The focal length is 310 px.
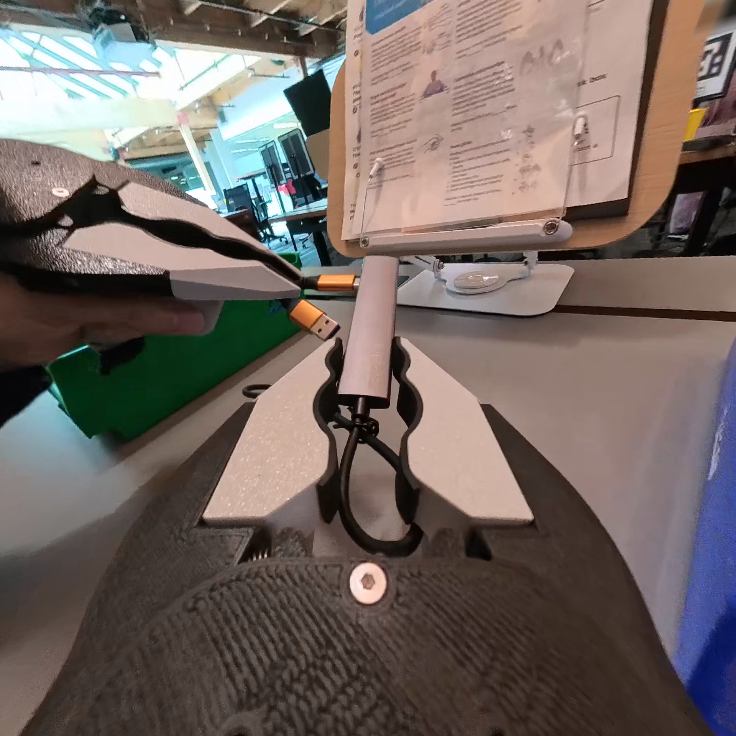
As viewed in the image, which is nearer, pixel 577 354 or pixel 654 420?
pixel 654 420

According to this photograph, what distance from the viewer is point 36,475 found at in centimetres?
29.9

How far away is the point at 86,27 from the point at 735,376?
21.596 ft

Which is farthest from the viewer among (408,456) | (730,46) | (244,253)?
(730,46)

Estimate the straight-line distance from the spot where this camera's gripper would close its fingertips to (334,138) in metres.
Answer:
0.37

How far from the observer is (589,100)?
255 mm

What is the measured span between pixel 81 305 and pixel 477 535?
199 millimetres

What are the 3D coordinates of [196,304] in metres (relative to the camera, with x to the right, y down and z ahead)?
(-0.096, -0.035, 0.172)

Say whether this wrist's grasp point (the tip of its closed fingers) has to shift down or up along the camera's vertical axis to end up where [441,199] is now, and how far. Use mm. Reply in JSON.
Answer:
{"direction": "up", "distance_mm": 160}

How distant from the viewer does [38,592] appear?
0.20m

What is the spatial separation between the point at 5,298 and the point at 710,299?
533 mm

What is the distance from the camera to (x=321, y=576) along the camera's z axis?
5.0 cm

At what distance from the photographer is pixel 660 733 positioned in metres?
0.04

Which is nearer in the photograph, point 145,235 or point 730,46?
point 145,235

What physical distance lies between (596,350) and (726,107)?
2760mm

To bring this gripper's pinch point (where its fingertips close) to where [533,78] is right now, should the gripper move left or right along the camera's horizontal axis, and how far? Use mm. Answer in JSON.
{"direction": "right", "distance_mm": 146}

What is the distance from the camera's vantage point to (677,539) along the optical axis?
0.15m

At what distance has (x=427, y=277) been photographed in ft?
1.70

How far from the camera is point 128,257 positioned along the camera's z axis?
140 mm

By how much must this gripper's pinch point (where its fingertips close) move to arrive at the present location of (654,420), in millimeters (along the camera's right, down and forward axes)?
(193, 50, 55)

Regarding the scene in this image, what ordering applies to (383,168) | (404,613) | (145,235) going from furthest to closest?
(383,168) > (145,235) > (404,613)

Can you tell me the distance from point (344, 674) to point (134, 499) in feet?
0.93

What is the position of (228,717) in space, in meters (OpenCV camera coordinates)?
(-0.017, 0.042, 0.038)

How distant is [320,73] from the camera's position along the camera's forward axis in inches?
58.95

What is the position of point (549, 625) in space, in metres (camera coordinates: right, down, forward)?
(0.027, 0.038, 0.045)

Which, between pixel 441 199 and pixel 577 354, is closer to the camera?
pixel 577 354

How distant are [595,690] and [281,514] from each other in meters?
0.05
